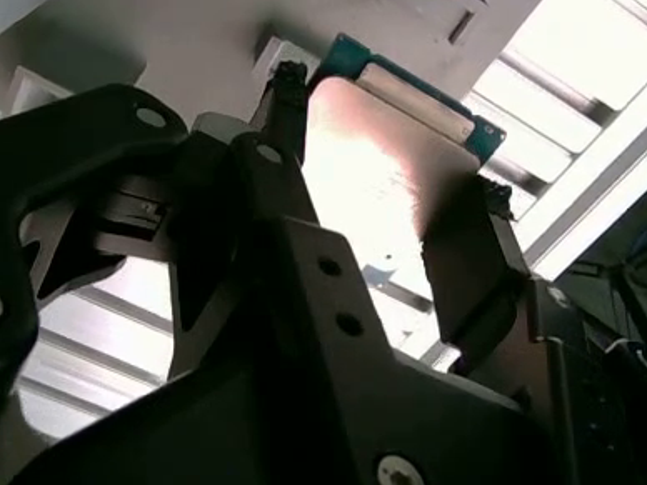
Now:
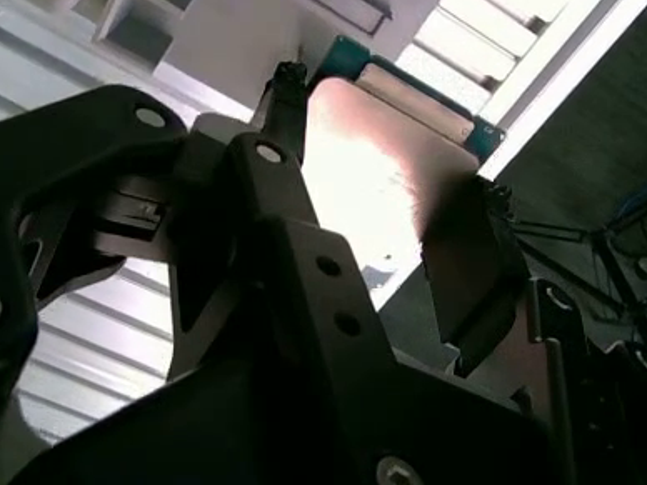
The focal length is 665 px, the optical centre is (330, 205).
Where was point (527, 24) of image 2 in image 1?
[587, 109]
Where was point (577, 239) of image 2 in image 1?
[594, 273]
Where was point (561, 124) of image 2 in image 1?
hidden
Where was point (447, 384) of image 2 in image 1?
on the gripper
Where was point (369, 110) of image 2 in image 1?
moved
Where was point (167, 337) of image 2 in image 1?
hidden
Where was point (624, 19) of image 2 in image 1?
out of view
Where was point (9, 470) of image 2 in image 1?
on the gripper
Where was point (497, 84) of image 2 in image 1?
[544, 185]
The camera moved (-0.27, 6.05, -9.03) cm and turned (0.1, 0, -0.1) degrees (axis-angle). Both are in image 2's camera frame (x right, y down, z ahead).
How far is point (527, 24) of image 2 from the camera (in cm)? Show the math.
Match in image 1: (587, 109)
Lens distortion: small
Corrected for the turn = (587, 109) rotated by (-0.1, 0, 0.1) degrees = (587, 111)
Shift in y = 111 - 24 = 87 px
Pixels from centre = 111 - 205 = -94 px
Depth = (focal length * move down - pixels from centre * move ahead) / shift = (665 * 6.05 - (-94) * (-9.03)) / 87 = (4023.25 - 848.82) / 87 = 3174.43 / 87 = 36.5 cm
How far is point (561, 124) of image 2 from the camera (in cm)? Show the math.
Match in image 1: hidden, so can't triangulate
Estimated depth ≈ 131.9 cm
